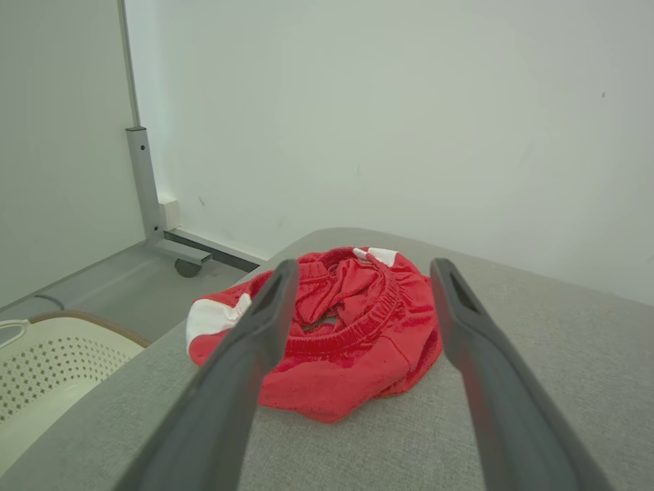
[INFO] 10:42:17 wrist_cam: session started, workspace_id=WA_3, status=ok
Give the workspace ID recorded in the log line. WA_3
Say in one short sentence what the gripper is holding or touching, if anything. The gripper is not holding anything.
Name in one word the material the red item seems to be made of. fabric
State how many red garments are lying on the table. one
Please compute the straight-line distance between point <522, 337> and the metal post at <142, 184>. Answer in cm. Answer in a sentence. It's about 87.0 centimeters.
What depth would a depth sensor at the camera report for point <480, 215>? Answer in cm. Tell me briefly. Close to 61.0 centimeters.
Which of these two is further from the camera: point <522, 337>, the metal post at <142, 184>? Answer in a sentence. The metal post at <142, 184> is the more distant one.
